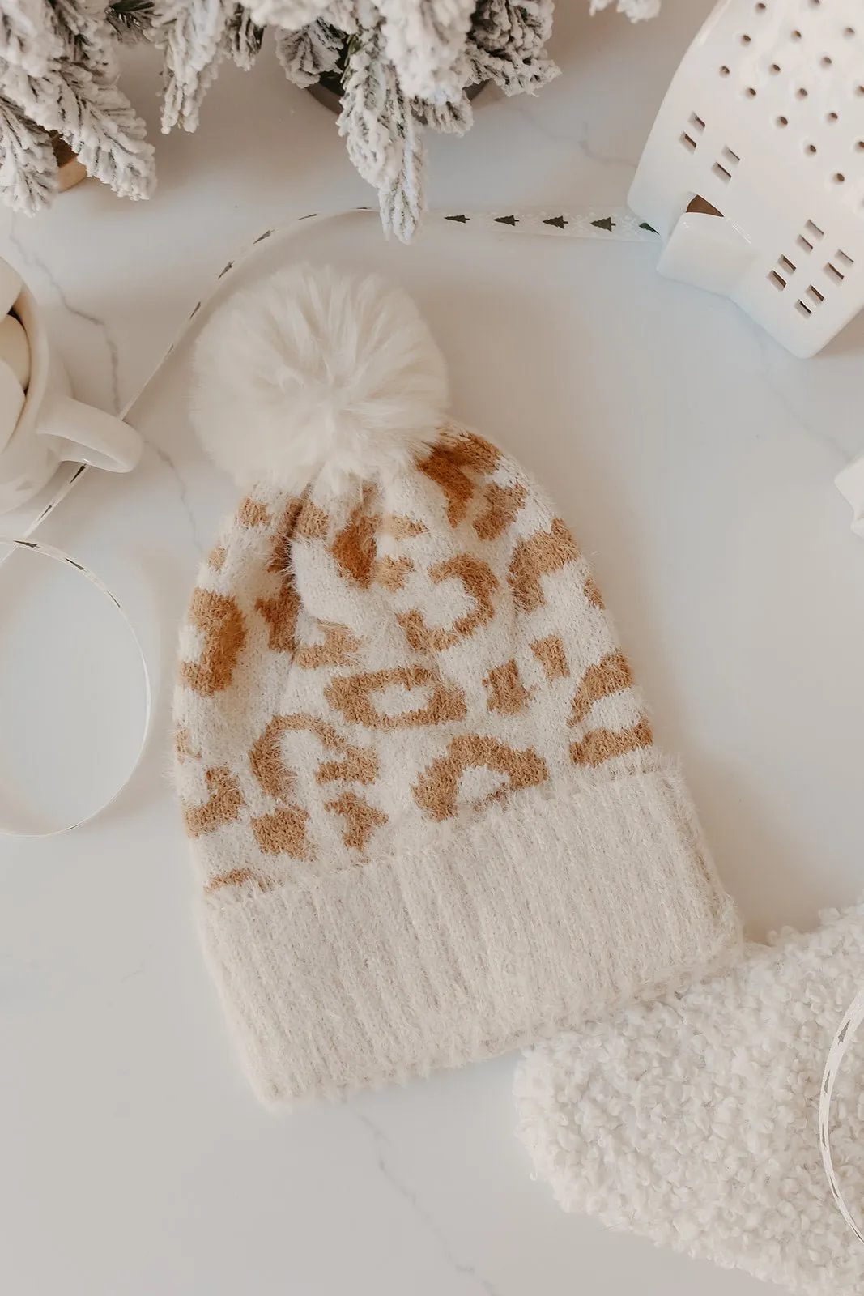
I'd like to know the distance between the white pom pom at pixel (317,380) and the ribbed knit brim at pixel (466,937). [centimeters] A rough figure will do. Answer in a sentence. The distance separating the white pom pom at pixel (317,380) and the ribbed knit brim at pixel (466,937) is roughly 23cm.
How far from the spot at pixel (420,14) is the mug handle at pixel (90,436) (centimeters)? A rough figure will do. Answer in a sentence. The Euclidean distance from the mug handle at pixel (90,436) to the spot at pixel (420,14) measures 22cm.
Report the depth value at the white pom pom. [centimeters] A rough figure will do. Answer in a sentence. In this image, the depth of the white pom pom is roughly 61cm.
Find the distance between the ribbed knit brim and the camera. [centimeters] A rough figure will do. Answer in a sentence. The distance between the camera and the ribbed knit brim comes out to 64cm.
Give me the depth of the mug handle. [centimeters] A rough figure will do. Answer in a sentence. The estimated depth of the mug handle from the camera is 62cm.
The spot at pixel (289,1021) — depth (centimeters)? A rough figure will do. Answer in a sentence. The scene depth at the spot at pixel (289,1021) is 63cm.
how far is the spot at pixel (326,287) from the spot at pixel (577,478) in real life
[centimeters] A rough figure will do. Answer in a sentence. The direct distance between the spot at pixel (577,478) and the spot at pixel (326,287) works out to 14cm.
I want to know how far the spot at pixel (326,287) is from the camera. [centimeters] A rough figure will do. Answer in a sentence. From where the picture was taken, the spot at pixel (326,287) is about 63cm away.
